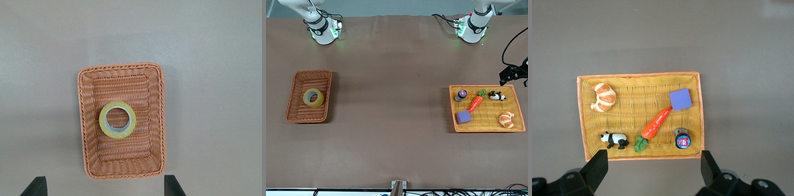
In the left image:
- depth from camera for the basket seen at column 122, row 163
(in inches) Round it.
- 25 inches
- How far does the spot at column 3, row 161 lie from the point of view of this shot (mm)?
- 619 millimeters
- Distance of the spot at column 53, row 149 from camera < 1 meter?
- yes
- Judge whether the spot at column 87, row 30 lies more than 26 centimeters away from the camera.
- yes
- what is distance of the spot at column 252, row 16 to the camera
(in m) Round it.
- 0.62 meters
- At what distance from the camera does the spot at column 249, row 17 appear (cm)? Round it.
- 62 centimeters
